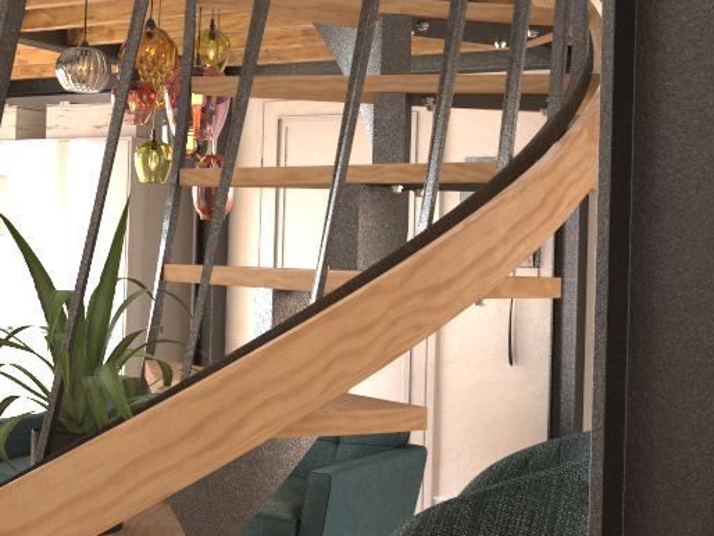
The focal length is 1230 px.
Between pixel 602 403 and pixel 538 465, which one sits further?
pixel 538 465

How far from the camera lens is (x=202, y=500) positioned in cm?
244

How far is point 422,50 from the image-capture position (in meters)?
6.01

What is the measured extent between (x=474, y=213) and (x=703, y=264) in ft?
3.74

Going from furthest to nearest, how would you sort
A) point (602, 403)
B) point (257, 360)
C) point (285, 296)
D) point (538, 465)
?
point (538, 465) > point (285, 296) > point (257, 360) > point (602, 403)

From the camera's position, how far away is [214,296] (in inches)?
281

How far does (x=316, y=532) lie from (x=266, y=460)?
6.84 ft

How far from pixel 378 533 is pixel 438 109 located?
116 inches

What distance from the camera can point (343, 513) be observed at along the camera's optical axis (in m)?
4.58

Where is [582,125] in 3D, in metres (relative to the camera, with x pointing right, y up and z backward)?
(0.45, 0.28, -2.44)

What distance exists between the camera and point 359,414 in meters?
2.07

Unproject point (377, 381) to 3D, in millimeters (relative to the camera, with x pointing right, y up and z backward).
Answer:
(111, -615, -6713)

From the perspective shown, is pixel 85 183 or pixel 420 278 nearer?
pixel 420 278

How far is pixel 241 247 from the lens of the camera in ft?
23.6

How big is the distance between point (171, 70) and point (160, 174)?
0.39 m

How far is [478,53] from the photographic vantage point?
6325 mm

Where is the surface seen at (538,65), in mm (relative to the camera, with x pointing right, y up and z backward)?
(907, 1011, -6105)

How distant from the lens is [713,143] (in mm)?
1057

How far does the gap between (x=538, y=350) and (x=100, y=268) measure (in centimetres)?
251

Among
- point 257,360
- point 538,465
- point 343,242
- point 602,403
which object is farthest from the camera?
point 538,465

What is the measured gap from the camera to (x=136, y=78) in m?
4.12

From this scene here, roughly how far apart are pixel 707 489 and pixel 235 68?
6.29 m

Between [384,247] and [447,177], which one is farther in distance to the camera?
[384,247]
